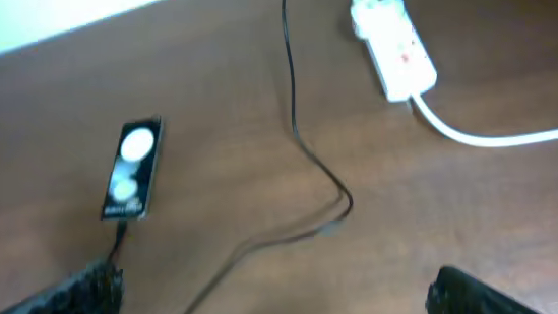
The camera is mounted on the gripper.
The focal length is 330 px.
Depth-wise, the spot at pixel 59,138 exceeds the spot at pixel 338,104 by 4.1 inches.
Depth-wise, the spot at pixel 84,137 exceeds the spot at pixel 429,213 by 7.5 inches.
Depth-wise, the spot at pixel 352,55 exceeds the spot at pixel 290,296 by 5.6 inches.
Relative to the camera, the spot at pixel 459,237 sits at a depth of 13.6 inches.
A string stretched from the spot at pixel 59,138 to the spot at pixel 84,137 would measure 2.2 inches.
